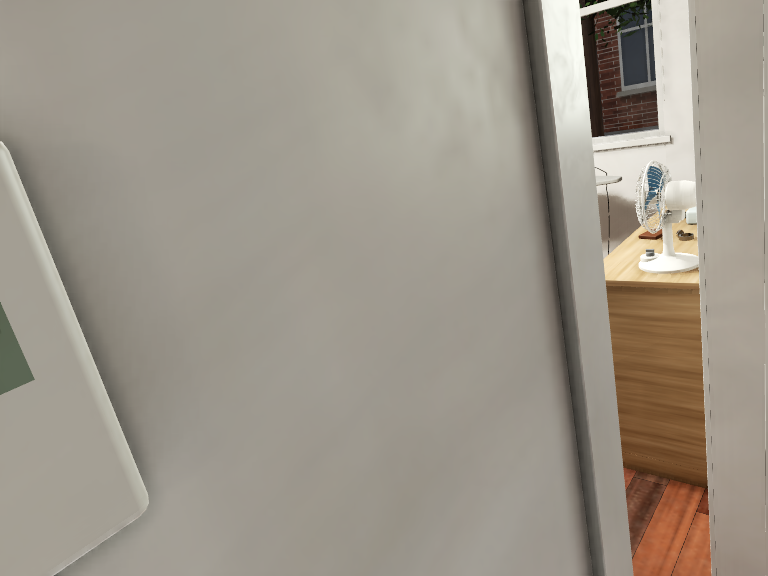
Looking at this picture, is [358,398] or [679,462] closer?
[358,398]

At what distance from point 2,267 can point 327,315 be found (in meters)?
0.14

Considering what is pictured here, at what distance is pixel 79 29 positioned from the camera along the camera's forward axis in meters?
0.18

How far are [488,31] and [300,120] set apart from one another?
18.2cm

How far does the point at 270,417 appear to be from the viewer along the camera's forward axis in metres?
0.25

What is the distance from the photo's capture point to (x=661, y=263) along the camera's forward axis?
6.763 ft

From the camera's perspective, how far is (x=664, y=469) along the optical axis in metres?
2.24

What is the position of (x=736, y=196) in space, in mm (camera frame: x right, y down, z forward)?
(795, -206, 1255)

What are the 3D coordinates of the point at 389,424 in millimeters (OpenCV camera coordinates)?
(3, 76, 311)

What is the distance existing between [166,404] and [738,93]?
53.64 inches

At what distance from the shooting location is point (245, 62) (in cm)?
23.1

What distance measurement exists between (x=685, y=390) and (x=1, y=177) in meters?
2.31

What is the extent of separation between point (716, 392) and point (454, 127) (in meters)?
1.42

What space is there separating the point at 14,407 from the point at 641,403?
236.9 centimetres

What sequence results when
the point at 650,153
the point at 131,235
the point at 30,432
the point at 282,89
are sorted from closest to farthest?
the point at 30,432, the point at 131,235, the point at 282,89, the point at 650,153

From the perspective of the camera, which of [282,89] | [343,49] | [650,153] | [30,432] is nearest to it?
[30,432]

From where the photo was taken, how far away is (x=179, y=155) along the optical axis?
211 millimetres

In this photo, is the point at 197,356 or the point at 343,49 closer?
the point at 197,356

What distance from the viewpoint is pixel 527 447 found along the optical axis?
0.44 m

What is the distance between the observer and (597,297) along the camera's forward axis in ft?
1.62

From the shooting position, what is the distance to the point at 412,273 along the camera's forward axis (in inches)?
12.58

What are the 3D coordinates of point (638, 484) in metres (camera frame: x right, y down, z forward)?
(1.029, 0.795, 2.250)

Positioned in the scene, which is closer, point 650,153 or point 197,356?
point 197,356
